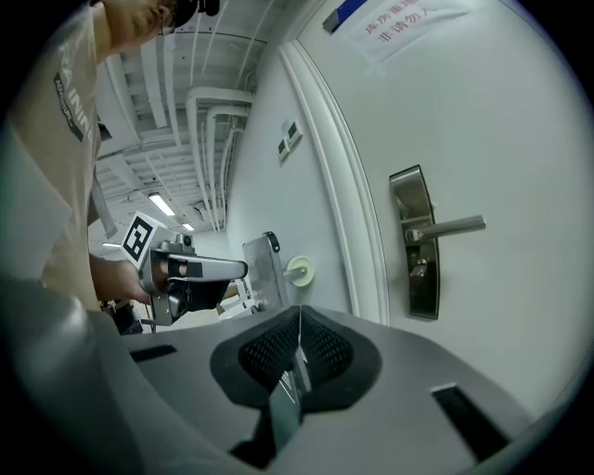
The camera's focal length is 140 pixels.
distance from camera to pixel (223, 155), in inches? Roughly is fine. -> Approx. 57 inches
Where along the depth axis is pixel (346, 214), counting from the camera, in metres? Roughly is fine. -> Approx. 0.37 metres
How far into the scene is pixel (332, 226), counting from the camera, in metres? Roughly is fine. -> Approx. 0.45 metres
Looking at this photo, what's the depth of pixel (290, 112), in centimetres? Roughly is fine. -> Approx. 51 centimetres
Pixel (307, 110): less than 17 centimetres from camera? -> No
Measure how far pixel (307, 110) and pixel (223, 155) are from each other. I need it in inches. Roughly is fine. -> Approx. 60 inches
